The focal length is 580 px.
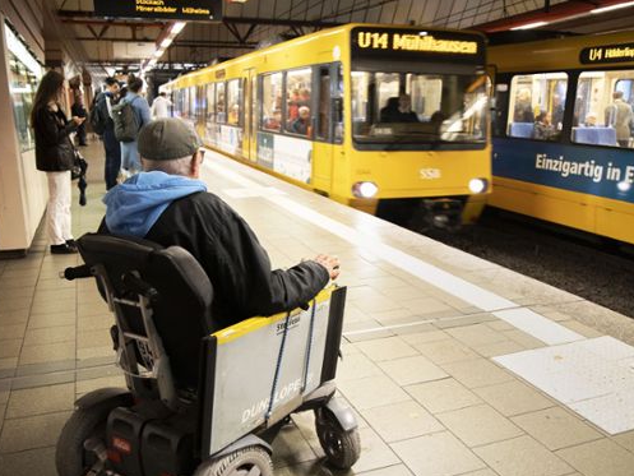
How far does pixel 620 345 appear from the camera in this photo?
3.94 m

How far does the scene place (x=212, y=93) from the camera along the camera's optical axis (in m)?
15.7

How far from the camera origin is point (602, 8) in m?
12.3

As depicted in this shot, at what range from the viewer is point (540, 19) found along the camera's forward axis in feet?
44.9

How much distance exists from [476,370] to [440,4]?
1776cm

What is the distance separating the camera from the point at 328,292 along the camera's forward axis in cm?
240

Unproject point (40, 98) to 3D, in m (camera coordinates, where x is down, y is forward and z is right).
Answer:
(-1.34, 5.68, -2.66)

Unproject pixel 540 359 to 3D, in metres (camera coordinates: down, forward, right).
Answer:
(0.79, 3.76, 1.45)

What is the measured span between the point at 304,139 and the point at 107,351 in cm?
561

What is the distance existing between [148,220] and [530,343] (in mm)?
2948

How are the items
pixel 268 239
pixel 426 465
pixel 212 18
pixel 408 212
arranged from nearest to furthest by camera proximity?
pixel 426 465 → pixel 268 239 → pixel 408 212 → pixel 212 18

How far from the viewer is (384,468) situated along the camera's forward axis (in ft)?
8.82

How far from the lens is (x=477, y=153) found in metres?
7.94

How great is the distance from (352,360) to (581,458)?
1456 mm

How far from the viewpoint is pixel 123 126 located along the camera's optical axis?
7871 mm

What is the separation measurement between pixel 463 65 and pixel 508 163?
247cm

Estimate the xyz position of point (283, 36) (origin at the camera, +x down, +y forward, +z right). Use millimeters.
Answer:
(-3643, 10580, -597)

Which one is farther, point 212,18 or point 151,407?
point 212,18

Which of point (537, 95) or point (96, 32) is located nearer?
point (537, 95)

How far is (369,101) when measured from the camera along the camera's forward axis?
7.44 m

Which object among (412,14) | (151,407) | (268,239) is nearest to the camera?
(151,407)

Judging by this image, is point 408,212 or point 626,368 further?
point 408,212

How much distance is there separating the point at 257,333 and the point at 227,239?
35 cm
